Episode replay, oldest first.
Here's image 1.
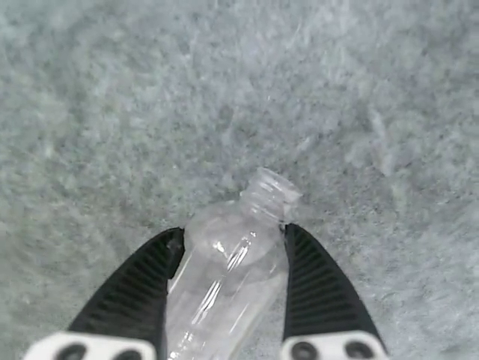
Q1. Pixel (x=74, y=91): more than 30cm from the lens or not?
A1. no

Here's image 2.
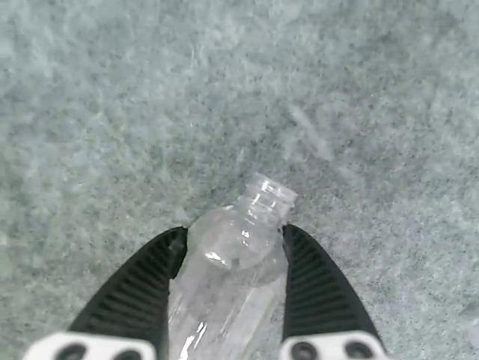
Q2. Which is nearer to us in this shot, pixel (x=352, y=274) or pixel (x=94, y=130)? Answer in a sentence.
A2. It looks like pixel (x=94, y=130) is nearer.

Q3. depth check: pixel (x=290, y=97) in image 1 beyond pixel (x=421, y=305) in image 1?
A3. no

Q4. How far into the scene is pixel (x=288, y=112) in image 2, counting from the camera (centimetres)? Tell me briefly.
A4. Close to 13.1cm.

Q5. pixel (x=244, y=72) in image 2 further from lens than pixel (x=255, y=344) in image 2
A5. no

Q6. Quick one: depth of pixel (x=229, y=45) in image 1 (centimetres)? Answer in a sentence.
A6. Pixel (x=229, y=45) in image 1 sits about 11.0cm away.

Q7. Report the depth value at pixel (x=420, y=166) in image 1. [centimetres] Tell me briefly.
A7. 13.4cm, roughly.

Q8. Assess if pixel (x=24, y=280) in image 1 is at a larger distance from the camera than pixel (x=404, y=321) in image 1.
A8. no

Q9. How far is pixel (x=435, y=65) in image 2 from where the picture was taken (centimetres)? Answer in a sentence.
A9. The camera is 13.6cm from pixel (x=435, y=65) in image 2.

